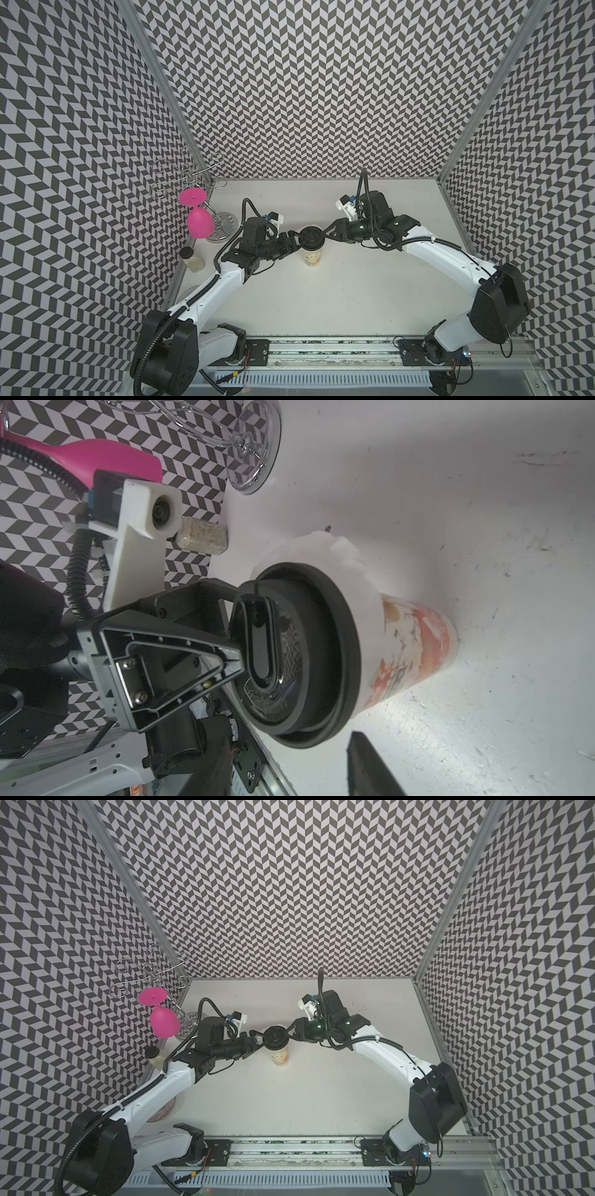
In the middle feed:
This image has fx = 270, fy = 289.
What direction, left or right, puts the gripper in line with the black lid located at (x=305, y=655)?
right

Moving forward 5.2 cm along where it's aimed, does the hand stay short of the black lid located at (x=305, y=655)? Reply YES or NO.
NO

